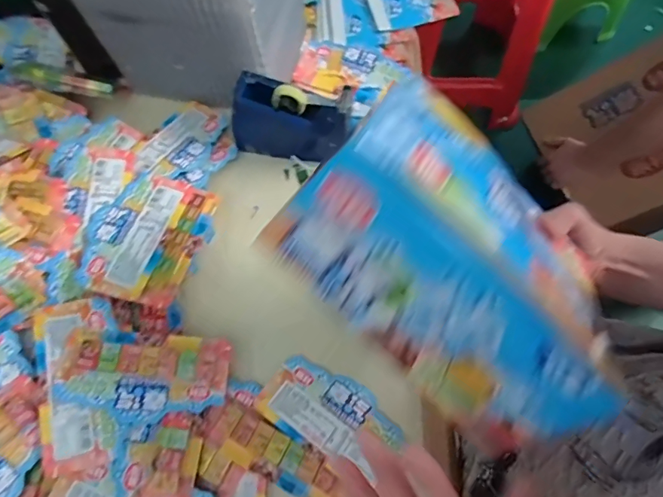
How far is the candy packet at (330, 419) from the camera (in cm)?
42.6
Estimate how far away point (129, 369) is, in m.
0.401
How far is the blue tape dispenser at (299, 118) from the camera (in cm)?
50.8
